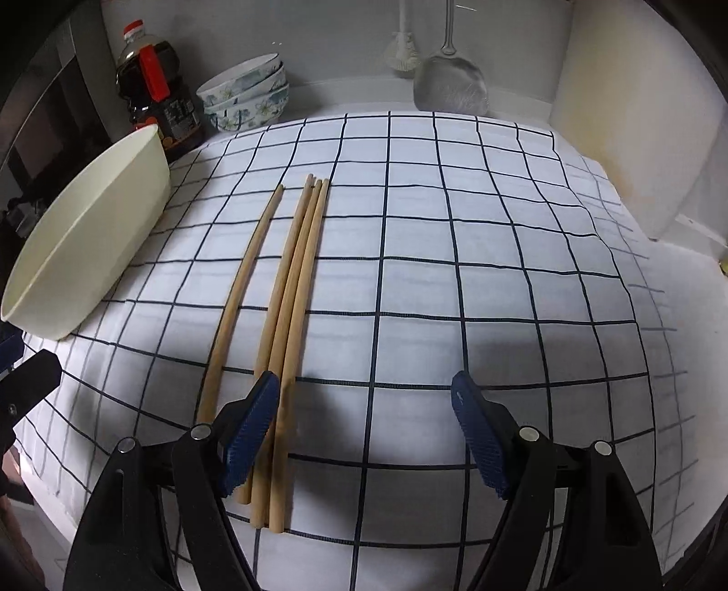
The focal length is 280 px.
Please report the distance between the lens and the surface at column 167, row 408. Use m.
0.126 m
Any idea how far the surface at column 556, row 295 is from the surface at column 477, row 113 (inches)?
10.1 in
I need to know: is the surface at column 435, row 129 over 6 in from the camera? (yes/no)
yes
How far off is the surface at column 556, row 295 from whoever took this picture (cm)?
14.9 cm
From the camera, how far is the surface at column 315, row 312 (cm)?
15.3 cm
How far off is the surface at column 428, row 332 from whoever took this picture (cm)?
14.4 cm
